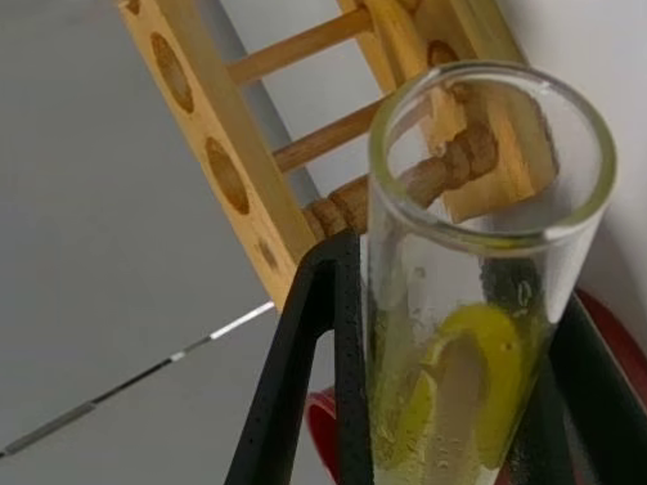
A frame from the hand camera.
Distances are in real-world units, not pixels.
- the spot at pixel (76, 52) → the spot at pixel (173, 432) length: 195 mm
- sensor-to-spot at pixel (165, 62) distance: 228 mm
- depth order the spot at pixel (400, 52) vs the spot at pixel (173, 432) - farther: The spot at pixel (173, 432)
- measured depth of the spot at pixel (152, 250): 422 mm
